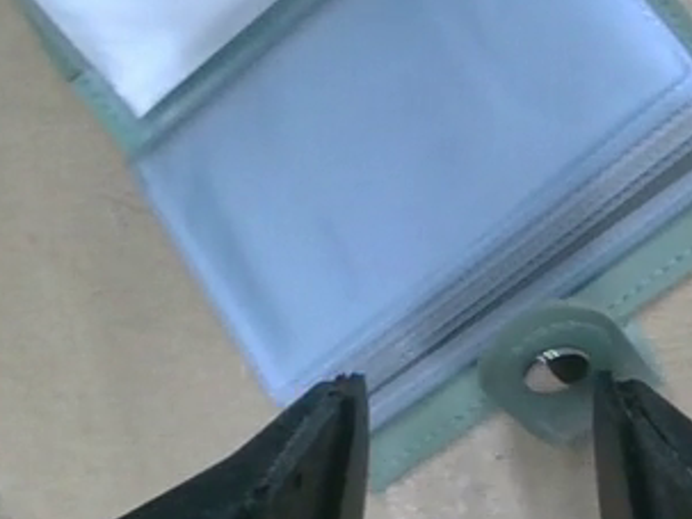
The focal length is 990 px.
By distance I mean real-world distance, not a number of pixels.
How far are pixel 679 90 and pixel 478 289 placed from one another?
2.04 inches

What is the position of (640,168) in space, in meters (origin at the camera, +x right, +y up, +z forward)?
(0.053, 0.016, 0.172)

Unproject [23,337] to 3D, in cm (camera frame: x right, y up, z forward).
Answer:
(-6.8, -1.6, 22.6)

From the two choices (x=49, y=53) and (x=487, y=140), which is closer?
(x=487, y=140)

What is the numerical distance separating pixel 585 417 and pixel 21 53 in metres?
0.141

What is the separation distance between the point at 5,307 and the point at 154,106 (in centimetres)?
5.8

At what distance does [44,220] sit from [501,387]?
105 millimetres

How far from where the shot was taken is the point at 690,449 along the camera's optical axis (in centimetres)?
10.4

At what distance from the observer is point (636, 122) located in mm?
172

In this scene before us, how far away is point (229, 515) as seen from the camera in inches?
3.60

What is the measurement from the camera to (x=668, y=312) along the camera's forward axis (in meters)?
0.174

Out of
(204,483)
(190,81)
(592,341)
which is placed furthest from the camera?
(190,81)

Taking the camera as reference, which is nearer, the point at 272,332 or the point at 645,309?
the point at 645,309

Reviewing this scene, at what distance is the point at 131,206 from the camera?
0.702 ft

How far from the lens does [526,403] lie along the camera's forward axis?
0.183 meters

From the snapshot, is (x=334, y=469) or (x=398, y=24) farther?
(x=398, y=24)

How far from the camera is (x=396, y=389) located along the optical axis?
194mm

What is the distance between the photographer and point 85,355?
0.725 ft

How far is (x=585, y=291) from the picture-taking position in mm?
179

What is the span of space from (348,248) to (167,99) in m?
0.047

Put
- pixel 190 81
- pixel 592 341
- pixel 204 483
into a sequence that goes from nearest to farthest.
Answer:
1. pixel 204 483
2. pixel 592 341
3. pixel 190 81

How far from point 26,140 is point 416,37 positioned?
91mm

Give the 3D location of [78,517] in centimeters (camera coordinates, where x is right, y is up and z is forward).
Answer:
(-5.5, -5.4, 22.4)
